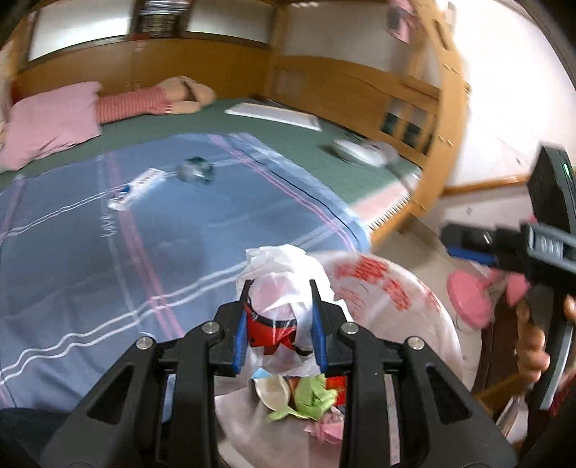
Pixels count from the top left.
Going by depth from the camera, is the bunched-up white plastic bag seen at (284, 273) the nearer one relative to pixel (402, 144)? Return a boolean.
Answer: true
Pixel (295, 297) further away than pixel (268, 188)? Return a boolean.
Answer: false
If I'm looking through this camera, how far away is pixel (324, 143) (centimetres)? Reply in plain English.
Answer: Estimated at 89 centimeters.
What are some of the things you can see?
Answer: A bed, pillow, plastic bag, and bin with toys
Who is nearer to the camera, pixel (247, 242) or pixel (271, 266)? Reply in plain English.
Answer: Pixel (271, 266) is closer.
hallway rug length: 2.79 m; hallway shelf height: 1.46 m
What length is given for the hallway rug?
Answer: 2.79 m
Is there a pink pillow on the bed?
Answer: Yes, there is a pink pillow on the bed.
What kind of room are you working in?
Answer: A bedroom
